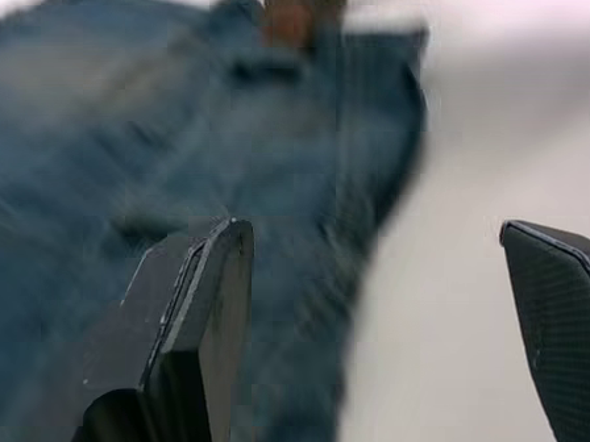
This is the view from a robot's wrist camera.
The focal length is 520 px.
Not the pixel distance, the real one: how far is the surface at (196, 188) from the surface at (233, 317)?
The distance is about 198 millimeters.

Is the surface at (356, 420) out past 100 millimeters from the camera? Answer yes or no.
yes

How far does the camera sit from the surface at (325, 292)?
It's roughly 209 millimeters from the lens.

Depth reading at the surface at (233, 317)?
78 millimeters.

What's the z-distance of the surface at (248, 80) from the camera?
Approximately 342 millimeters.

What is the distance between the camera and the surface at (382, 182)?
About 254 millimeters from the camera.

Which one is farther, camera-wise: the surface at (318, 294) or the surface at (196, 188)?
Looks like the surface at (196, 188).

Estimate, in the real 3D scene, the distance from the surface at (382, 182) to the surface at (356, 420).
About 118 millimeters.

